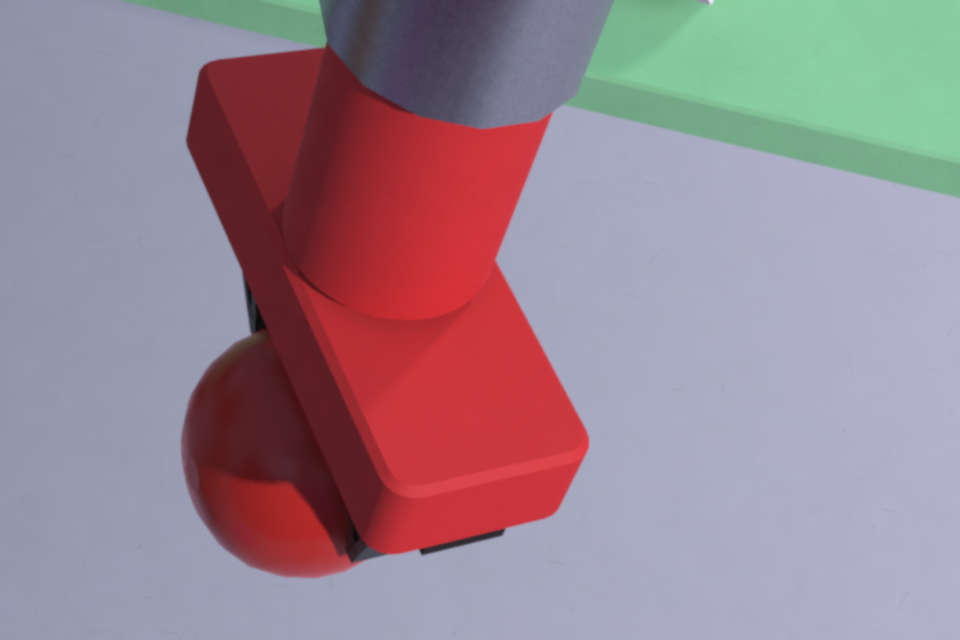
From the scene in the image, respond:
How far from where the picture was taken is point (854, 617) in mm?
1722

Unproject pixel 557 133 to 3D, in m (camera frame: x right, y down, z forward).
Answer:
(0.081, -0.194, 1.995)

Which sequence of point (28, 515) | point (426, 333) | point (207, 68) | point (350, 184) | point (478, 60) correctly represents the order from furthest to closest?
point (28, 515) > point (207, 68) > point (426, 333) > point (350, 184) > point (478, 60)

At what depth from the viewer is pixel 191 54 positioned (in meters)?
2.039

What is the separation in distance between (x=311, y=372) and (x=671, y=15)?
0.550 metres

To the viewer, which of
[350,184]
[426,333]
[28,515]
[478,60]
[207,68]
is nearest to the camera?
[478,60]

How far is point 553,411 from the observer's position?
1.432 ft

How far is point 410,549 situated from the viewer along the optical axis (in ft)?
1.416

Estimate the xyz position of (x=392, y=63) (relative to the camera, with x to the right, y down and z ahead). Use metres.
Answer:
(-0.017, -0.051, 0.379)

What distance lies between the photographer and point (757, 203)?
6.412 ft

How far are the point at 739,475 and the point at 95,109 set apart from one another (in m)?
0.769

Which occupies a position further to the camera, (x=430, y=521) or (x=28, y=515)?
(x=28, y=515)

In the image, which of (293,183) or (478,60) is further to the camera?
(293,183)

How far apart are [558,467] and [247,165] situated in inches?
4.20

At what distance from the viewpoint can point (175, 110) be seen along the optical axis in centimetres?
200.1

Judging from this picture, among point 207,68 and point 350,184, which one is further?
point 207,68

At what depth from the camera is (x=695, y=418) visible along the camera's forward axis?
1824 millimetres

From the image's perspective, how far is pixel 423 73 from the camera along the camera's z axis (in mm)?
377

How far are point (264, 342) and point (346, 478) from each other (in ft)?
0.259

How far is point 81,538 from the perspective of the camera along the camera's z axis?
1.747 meters

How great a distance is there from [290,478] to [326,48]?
12.4cm

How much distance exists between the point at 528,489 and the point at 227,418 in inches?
3.74

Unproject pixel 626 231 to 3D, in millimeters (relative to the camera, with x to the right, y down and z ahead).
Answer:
(148, -89, 1933)
